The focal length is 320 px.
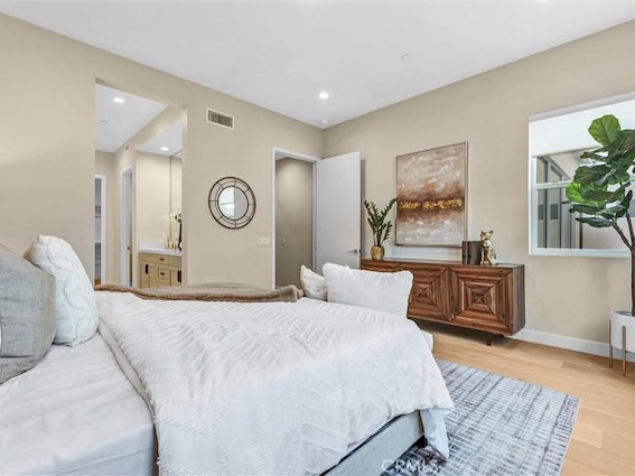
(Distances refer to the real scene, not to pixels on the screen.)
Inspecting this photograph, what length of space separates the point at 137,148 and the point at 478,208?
5310 millimetres

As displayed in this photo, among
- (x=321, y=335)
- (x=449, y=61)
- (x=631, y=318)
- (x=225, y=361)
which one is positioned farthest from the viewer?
(x=449, y=61)

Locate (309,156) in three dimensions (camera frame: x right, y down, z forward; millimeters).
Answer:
(-121, -1302, 5036)

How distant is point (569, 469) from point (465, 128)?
324cm

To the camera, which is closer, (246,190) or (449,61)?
(449,61)

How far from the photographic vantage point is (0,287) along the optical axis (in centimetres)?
95

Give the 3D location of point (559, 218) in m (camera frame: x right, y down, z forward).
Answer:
(2.43, -0.19, 3.16)

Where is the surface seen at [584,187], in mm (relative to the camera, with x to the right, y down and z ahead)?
(2158, -409, 2542)

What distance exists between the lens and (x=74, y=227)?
2920 millimetres

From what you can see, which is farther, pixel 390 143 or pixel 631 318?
pixel 390 143

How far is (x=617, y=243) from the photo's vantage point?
112 inches

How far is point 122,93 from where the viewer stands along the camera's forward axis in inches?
155

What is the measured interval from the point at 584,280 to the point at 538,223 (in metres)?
0.67

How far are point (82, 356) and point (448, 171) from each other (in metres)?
3.73

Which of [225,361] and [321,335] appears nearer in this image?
[225,361]

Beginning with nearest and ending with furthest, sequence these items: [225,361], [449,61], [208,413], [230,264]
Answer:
[208,413]
[225,361]
[449,61]
[230,264]

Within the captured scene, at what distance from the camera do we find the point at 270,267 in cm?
444

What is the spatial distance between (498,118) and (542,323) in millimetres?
2170

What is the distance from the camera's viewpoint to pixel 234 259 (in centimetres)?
406

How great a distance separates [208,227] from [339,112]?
246 centimetres

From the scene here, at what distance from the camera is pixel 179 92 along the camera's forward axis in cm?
357

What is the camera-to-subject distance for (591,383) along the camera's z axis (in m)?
2.30

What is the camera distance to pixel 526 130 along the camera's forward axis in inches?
126
